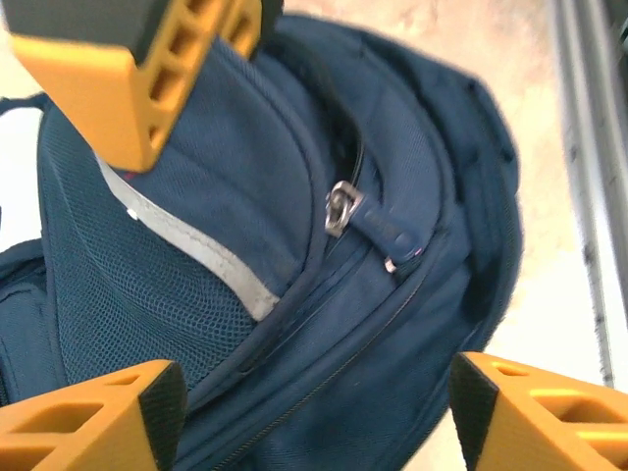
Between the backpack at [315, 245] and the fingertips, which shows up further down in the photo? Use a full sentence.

In the photo, the fingertips appear further down.

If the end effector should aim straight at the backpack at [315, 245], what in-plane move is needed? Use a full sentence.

In its own frame, the gripper should go toward the backpack by 0.1 centimetres left and 2.0 centimetres up.

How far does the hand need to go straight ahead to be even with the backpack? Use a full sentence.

Depth-wise, along the approach, the backpack lies in front of the fingers by 3.2 centimetres.

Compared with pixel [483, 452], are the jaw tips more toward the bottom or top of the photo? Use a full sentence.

The jaw tips are nearer the top of the photo than pixel [483, 452].

